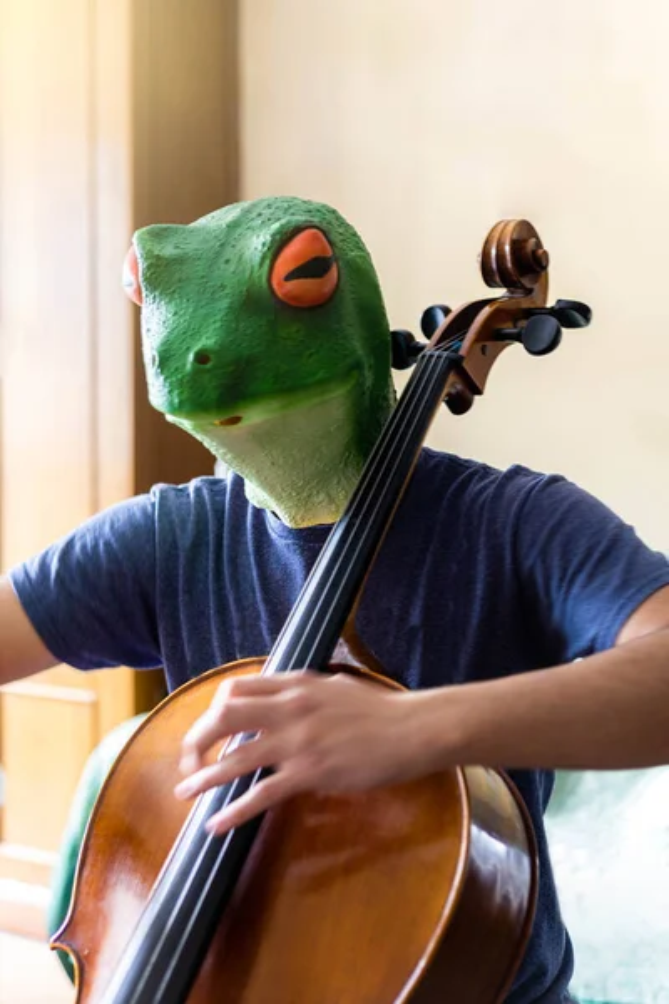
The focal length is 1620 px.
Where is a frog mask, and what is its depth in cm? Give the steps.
Location: (268, 348)
Edge pixels: (211, 215), (338, 516)
Apparent size = √((338 - 211)² + (516 - 215)²) = 327 px
Physical size ≈ 27.7 cm
Depth = focal length · physical size / apparent size = 1620 · 27.7 / 327 = 137.2 cm
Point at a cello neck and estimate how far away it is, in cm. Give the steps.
Location: (362, 524)
Edge pixels: (288, 671), (445, 353)
Apparent size = √((445 - 288)² + (671 - 353)²) = 355 px
Physical size ≈ 30.2 cm
Depth = focal length · physical size / apparent size = 1620 · 30.2 / 355 = 137.8 cm
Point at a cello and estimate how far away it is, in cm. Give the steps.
Location: (333, 850)
Edge pixels: (240, 998), (534, 235)
Apparent size = √((534 - 240)² + (998 - 235)²) = 818 px
Physical size ≈ 63.8 cm
Depth = focal length · physical size / apparent size = 1620 · 63.8 / 818 = 126.4 cm
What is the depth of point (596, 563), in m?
1.362
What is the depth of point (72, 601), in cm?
155.4
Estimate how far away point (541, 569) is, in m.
1.416
